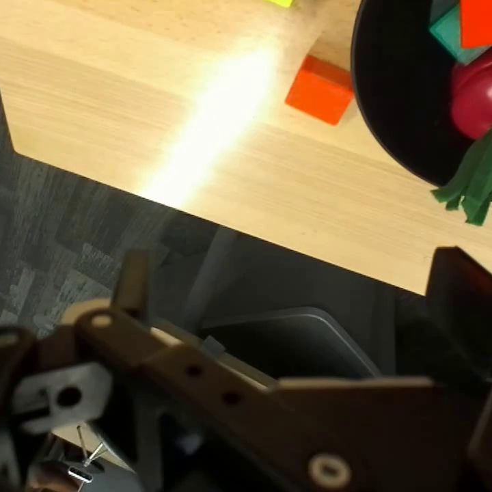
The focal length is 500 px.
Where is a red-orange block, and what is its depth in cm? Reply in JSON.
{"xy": [321, 91], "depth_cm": 31.2}
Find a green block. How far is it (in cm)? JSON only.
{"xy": [445, 28], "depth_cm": 24.0}
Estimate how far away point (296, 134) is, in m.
0.364
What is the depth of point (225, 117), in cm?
37.5
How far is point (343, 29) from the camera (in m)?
0.299
